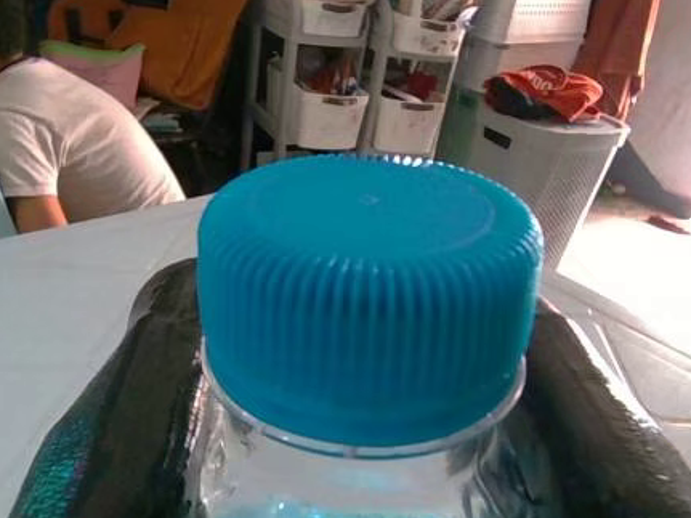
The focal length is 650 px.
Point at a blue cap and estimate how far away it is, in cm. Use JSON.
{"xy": [340, 265], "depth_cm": 5.7}
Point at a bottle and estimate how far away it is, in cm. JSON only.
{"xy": [308, 308], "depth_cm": 5.7}
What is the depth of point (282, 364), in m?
0.06
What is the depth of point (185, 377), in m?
0.07
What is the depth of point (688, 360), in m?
0.44
